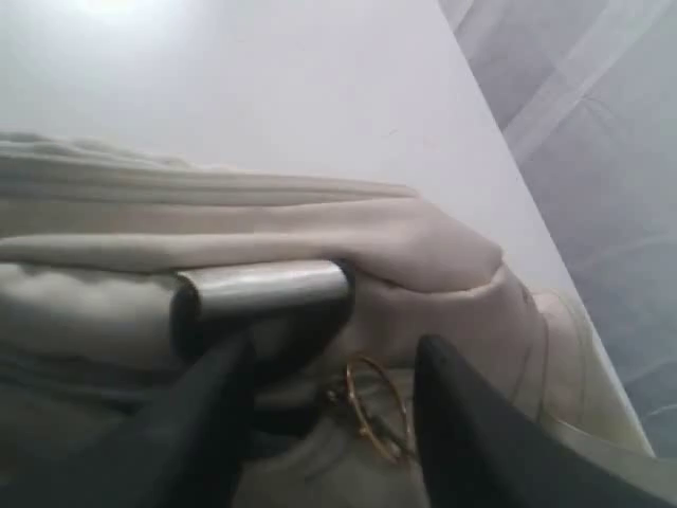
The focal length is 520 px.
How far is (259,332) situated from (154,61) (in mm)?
371

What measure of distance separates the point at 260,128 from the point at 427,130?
17.5cm

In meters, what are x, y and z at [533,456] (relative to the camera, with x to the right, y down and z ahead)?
(0.027, 0.031, 0.072)

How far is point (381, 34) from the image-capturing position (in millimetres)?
569

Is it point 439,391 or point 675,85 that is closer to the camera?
point 439,391

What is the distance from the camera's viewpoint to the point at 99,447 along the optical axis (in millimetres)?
71

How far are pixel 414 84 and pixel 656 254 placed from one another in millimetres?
295

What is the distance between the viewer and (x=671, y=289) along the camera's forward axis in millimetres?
505

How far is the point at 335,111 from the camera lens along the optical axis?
1.552 ft

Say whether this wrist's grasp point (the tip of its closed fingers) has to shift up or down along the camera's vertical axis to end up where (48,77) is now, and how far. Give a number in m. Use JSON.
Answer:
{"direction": "up", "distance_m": 0.143}

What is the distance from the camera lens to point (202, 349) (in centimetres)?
10.7

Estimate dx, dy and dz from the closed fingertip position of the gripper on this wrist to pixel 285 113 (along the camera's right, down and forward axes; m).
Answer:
(-0.044, -0.135, 0.327)

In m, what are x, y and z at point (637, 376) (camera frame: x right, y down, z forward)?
(0.301, 0.143, 0.529)

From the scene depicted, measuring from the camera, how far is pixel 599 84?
1.938ft

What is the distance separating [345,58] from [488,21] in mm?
350

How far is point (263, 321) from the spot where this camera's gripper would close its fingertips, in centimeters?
2.1

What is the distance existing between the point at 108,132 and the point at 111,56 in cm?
7.9

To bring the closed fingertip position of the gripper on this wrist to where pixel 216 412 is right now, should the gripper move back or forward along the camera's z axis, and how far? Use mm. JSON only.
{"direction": "back", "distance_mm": 36}

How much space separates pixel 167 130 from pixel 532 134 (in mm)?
476

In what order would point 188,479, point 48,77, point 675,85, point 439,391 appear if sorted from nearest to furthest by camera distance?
point 188,479, point 439,391, point 48,77, point 675,85

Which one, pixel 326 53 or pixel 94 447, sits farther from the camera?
pixel 326 53

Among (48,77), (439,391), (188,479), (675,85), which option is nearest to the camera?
(188,479)

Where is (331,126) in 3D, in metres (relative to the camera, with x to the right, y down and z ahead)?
(-0.005, -0.095, 0.461)

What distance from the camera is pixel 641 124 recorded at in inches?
21.33

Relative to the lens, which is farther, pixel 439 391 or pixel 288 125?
pixel 288 125

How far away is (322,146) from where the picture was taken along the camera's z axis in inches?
17.45

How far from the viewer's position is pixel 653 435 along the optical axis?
0.510 meters
